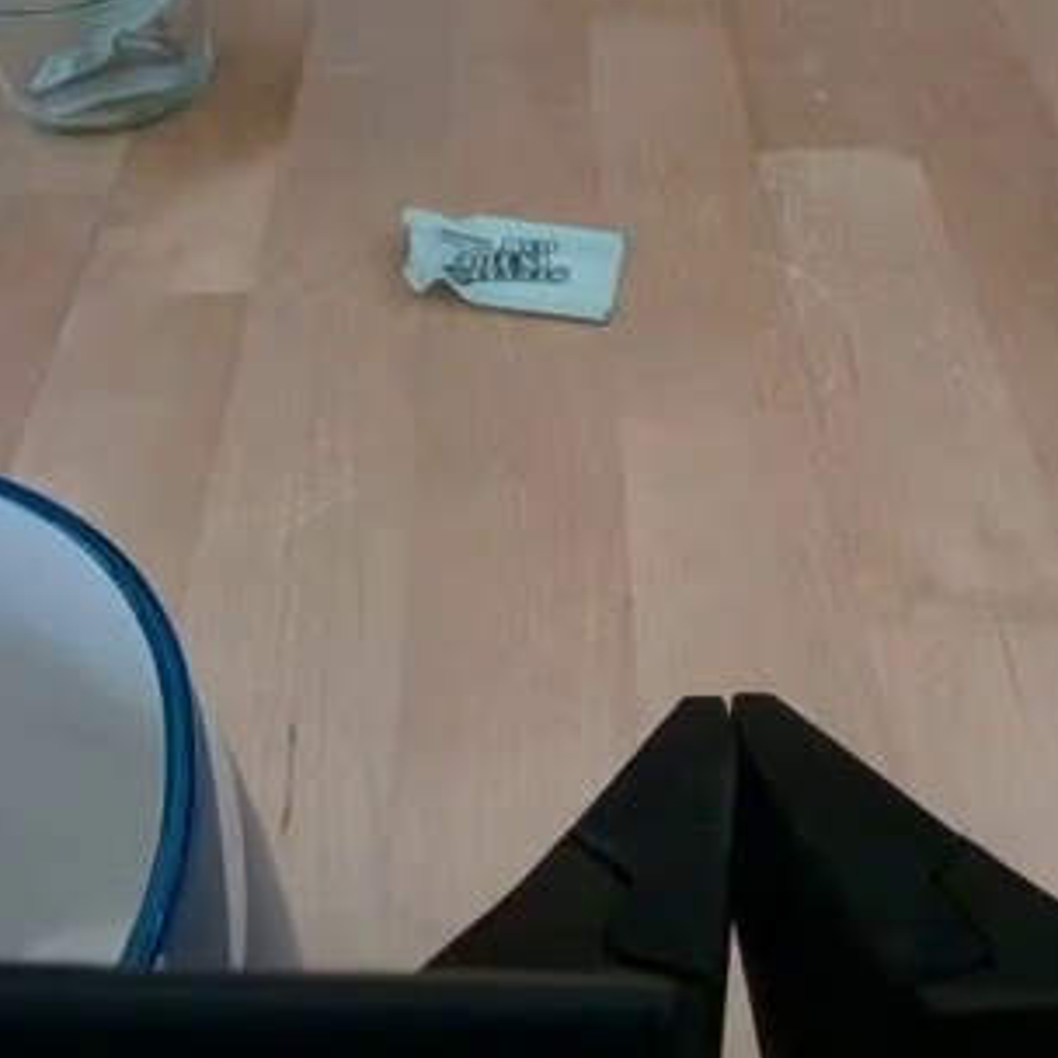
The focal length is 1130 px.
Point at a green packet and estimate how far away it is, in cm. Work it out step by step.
Pixel: (523, 266)
Edges: (407, 250), (618, 278)
Apparent size = √((618 - 407)² + (278 - 250)²) = 213 px
Physical size ≈ 5.6 cm
Depth = focal length · physical size / apparent size = 1130 · 5.6 / 213 = 29.7 cm
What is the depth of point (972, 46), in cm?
36.8
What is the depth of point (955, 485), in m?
0.251
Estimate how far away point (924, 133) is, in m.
0.337
